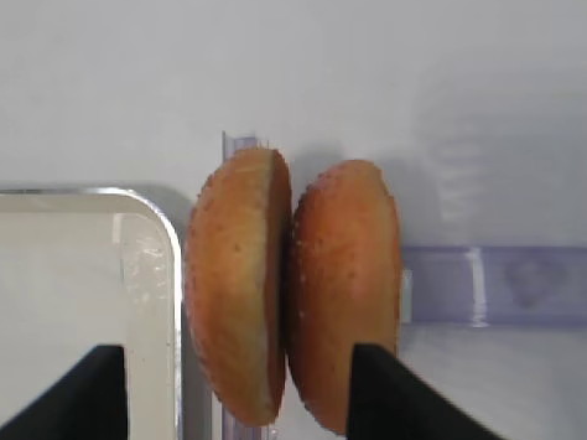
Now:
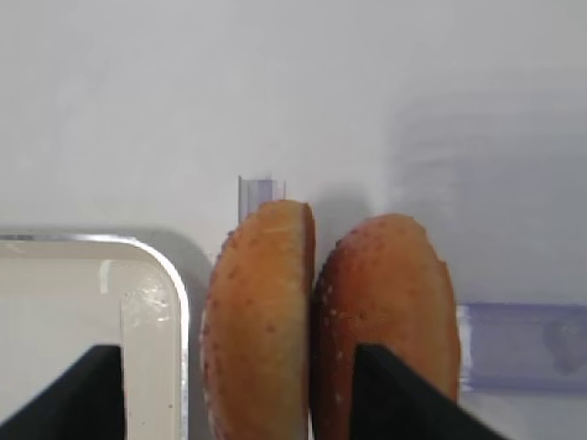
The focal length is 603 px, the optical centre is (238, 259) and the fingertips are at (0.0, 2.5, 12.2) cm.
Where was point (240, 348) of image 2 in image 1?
[213, 266]
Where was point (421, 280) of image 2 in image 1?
[371, 211]
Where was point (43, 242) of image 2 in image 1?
[50, 195]
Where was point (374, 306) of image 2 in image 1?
[331, 234]
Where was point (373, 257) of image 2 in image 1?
[332, 194]
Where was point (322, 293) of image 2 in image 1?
[292, 228]
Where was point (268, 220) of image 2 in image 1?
[240, 162]
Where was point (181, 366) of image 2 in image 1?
[175, 309]
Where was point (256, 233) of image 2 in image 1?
[229, 173]
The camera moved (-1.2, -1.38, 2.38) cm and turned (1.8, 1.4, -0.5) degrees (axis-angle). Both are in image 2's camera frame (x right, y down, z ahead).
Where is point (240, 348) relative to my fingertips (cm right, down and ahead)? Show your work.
Same point in image 1: (213, 266)
Lens distortion: small
Without the rotation = (213, 266) rotated by (-1.8, -1.4, 0.5) degrees = (198, 285)
Shift in y = 285 - 348 = -63 px
Pixels from centre = 285 - 259 = 26 px
Depth = (focal length * move down - pixels from centre * move ahead) / shift = (603 * (-1.38) - 26 * 2.38) / (-63) = (-832.14 - 61.88) / (-63) = -894.02 / (-63) = 14.2 cm
Right of the camera = (x - centre x) * depth / focal length = (240 - 238) * 14.2 / 603 = 0.0 cm
Down from the camera = (y - centre y) * depth / focal length = (348 - 259) * 14.2 / 603 = 2.1 cm
From the fingertips = (right, down, depth) - fingertips = (0.0, 2.1, 14.2) - (0.0, 2.5, 12.2) = (0.0, -0.4, 2.0) cm
Between the fingers? no
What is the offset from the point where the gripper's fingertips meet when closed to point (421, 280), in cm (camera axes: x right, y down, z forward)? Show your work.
Same point in image 1: (371, 211)
Lens distortion: small
Without the rotation = (371, 211) rotated by (-1.8, -1.4, 0.5) degrees = (356, 231)
Shift in x = 356 - 421 = -65 px
Pixels from centre = 356 - 238 = 118 px
Depth = (focal length * move right - pixels from centre * move ahead) / shift = (603 * (-1.2) - 118 * 2.38) / (-65) = (-723.6 - 280.84) / (-65) = -1004.44 / (-65) = 15.5 cm
Right of the camera = (x - centre x) * depth / focal length = (421 - 238) * 15.5 / 603 = 4.7 cm
Down from the camera = (y - centre y) * depth / focal length = (280 - 259) * 15.5 / 603 = 0.5 cm
From the fingertips = (right, down, depth) - fingertips = (4.7, 0.5, 15.5) - (0.0, 2.5, 12.2) = (4.7, -2.0, 3.3) cm
Between the fingers? no
